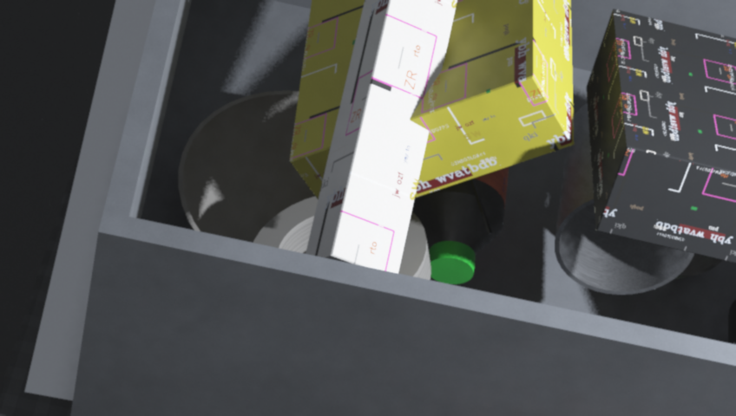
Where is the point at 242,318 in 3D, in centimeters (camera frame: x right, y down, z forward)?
(-6.9, 6.1, 104.3)

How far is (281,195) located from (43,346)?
0.650 feet

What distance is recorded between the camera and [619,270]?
123.6 centimetres

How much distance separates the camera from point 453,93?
1.10 meters

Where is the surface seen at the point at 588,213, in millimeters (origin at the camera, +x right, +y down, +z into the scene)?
(147, 4, 1261)

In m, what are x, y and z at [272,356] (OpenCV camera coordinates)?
(-0.054, 0.084, 1.071)

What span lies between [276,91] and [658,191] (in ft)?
1.03

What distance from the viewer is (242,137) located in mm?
1296

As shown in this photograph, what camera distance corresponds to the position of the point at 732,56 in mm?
1206

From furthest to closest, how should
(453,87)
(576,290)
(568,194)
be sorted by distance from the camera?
(576,290), (568,194), (453,87)

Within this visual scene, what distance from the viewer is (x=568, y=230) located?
1.23m

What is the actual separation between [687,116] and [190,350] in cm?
32.4

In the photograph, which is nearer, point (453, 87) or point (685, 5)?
point (453, 87)

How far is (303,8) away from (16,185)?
827 mm

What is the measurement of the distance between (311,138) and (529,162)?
26.6cm

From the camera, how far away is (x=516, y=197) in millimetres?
1342

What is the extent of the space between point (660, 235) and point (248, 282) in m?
0.25

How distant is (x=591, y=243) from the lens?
1.25m

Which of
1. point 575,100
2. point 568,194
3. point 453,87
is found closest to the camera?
point 453,87

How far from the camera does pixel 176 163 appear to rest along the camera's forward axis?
1300 mm

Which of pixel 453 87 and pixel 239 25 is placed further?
pixel 239 25

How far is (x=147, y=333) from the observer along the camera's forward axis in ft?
3.50

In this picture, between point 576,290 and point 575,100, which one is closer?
point 576,290
